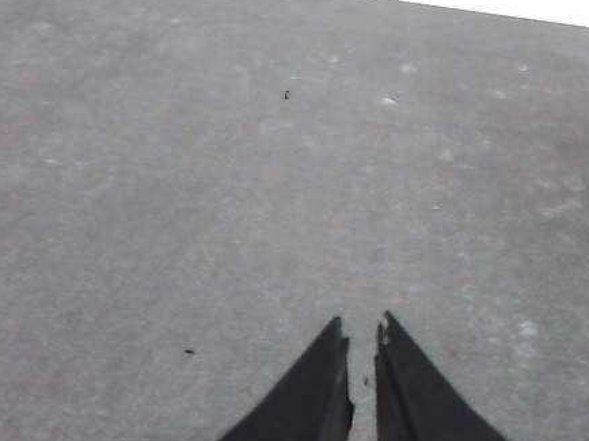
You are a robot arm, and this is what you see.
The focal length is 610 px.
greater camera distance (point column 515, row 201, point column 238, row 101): point column 238, row 101
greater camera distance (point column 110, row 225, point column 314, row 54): point column 314, row 54
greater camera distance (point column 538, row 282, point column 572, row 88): point column 572, row 88
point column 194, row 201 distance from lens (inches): 14
